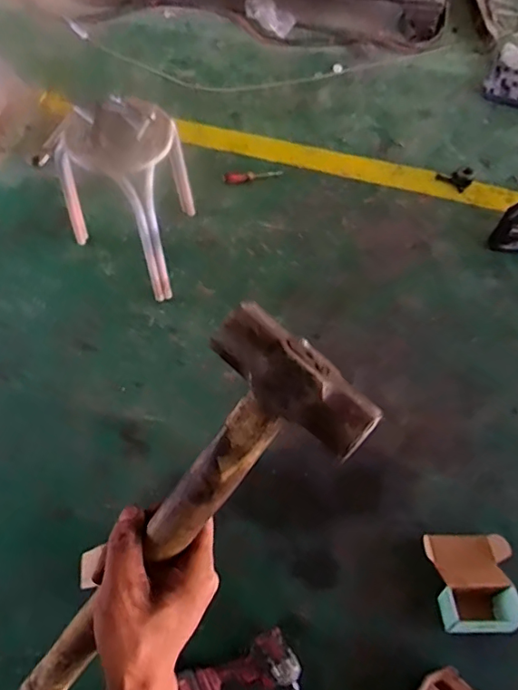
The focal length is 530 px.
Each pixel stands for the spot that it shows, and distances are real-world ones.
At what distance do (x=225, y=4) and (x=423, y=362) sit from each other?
1812mm

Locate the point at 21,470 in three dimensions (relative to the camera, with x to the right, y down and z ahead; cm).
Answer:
(-62.0, 32.6, 133.3)

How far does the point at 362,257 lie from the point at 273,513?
89.9cm

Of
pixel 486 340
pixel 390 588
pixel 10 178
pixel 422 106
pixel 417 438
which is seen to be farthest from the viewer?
pixel 422 106

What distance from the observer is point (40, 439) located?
1.376 m

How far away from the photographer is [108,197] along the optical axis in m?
1.811

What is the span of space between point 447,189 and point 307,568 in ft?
4.374

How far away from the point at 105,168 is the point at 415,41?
5.198ft

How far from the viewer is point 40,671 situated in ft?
1.347

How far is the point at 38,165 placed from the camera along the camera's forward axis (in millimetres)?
1926

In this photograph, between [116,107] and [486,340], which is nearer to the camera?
[116,107]

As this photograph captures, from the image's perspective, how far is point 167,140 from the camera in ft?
4.463

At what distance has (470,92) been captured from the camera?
2.134 metres

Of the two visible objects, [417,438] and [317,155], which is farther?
[317,155]

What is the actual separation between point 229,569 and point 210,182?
4.341 feet

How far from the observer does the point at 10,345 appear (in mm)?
1613

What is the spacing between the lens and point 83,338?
5.268 ft

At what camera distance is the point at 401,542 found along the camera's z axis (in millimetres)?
1292

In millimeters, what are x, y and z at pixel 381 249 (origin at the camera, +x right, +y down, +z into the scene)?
(398, -307, 1758)

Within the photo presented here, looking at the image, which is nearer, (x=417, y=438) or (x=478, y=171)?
(x=417, y=438)

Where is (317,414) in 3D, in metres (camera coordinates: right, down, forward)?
(0.032, 0.039, 0.293)

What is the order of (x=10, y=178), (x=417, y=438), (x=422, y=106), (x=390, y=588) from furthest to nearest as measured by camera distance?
1. (x=422, y=106)
2. (x=10, y=178)
3. (x=417, y=438)
4. (x=390, y=588)

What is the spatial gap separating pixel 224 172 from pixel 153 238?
622 millimetres
